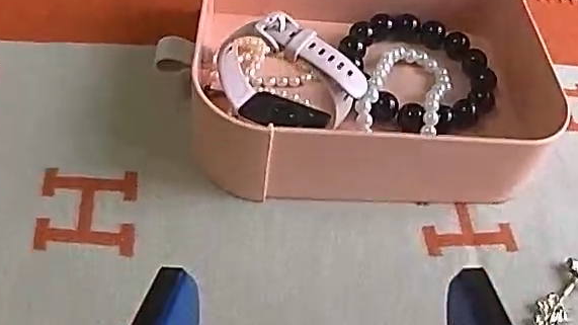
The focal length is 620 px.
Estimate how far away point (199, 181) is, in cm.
28.1
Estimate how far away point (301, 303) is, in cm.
24.7
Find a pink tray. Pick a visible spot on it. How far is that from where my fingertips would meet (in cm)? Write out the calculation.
Where the fingertips would meet: at (324, 272), depth ~ 13.1 cm
Pink tray: at (259, 163), depth ~ 25.9 cm
Forward = object depth - fingertip depth = 25.9 - 13.1 = 12.8 cm
Right of the fingertips ~ -2.7 cm
Down from the fingertips ~ -1.3 cm
Straight-line distance = sqrt(forward**2 + right**2 + down**2) = sqrt(12.8**2 + (-2.7)**2 + (-1.3)**2) = 13.1 cm
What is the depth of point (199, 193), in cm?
27.6
